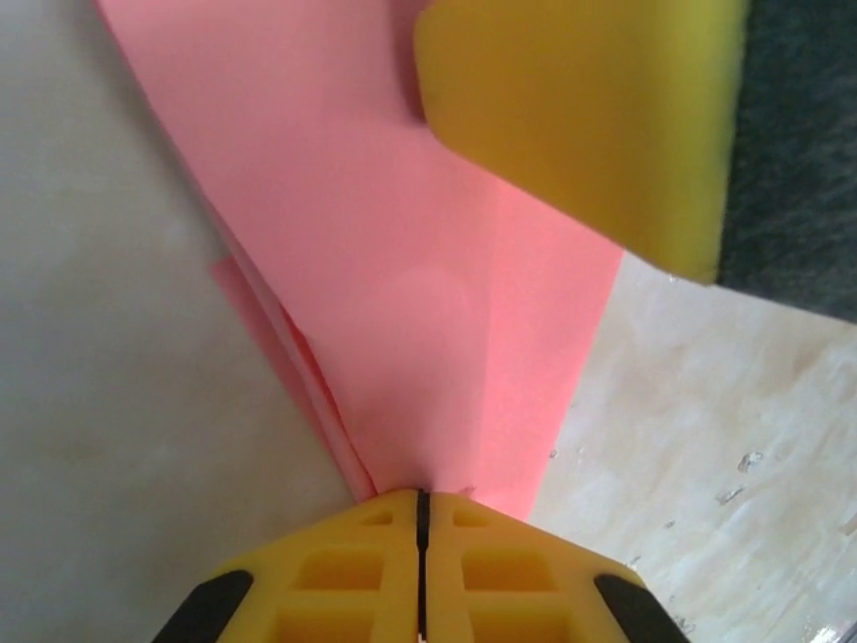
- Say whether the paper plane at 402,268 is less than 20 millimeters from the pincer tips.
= Nope.
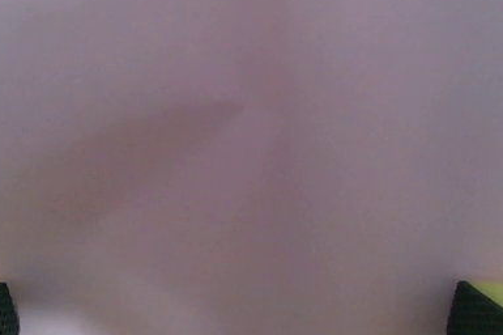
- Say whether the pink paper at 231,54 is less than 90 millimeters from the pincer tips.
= Yep.
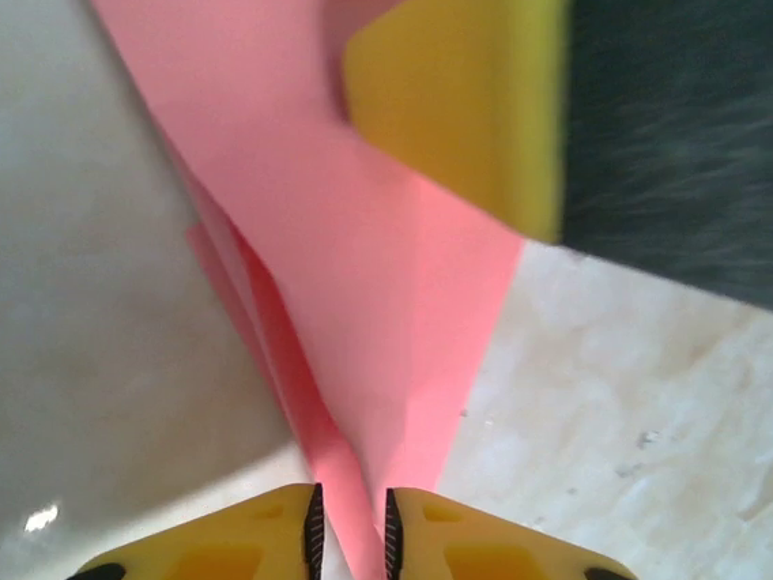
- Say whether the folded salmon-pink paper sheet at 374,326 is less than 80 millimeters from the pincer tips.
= Yep.
